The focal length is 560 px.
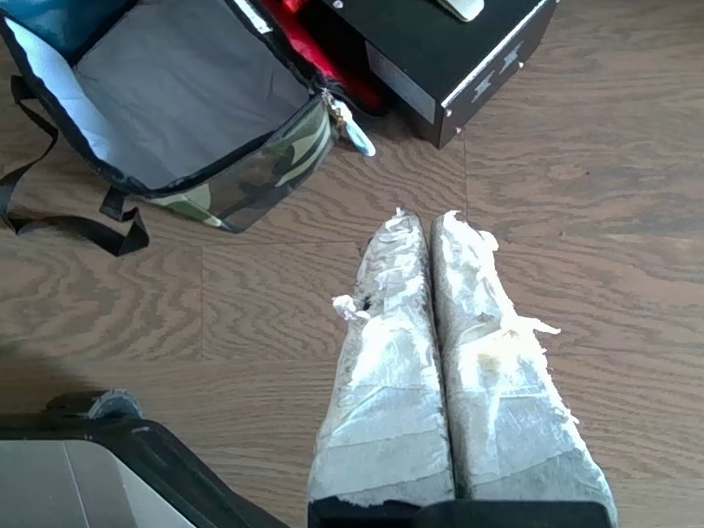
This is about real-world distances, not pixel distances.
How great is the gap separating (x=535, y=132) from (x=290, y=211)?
11.16 inches

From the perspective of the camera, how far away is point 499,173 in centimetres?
60.5

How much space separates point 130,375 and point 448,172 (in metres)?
0.42

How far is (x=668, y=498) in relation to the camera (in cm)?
55.8

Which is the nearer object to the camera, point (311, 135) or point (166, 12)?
point (311, 135)

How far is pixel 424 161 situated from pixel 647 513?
0.44 m

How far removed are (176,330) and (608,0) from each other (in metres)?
0.61

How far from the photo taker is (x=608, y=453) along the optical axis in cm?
56.8

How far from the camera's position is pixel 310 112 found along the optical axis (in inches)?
19.05

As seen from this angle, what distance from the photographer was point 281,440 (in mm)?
610

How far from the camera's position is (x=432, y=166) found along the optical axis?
0.61 m

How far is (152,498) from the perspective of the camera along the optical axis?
0.37 meters

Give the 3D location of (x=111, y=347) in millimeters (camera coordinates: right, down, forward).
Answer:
(-270, 94, 642)

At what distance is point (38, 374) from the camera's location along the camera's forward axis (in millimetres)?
649

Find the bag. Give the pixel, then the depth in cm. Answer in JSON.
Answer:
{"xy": [185, 85], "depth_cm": 65.6}

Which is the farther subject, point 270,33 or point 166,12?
point 166,12

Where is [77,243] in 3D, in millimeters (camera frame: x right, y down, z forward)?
(-315, -24, 658)

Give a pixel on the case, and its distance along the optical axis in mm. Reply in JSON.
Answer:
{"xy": [427, 31], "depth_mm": 486}
